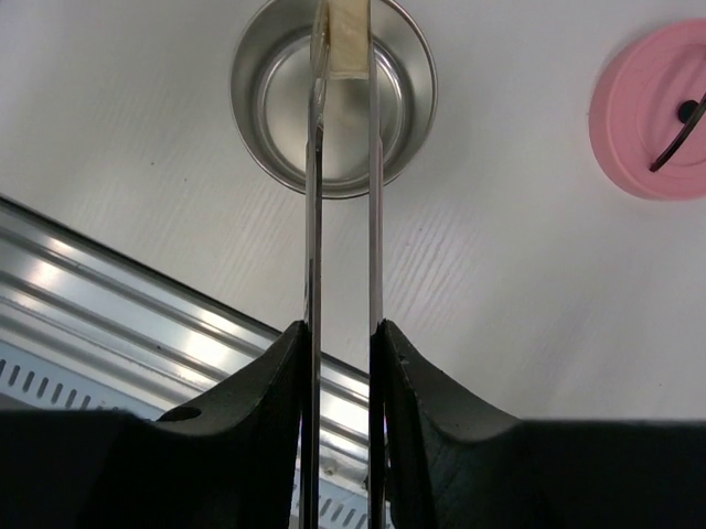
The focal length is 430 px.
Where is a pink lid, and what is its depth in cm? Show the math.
Location: (651, 110)
Edges: (646, 35), (646, 198)
Size in pixels = 198 - 35 = 163 px
True size ≈ 11.2 cm
Depth = focal length × true size / size in pixels = 430 × 11.2 / 163 = 29.5 cm
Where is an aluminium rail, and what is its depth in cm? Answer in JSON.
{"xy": [109, 299], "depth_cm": 31.8}
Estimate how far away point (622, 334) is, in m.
0.34
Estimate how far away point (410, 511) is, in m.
0.08
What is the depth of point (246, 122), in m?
0.27
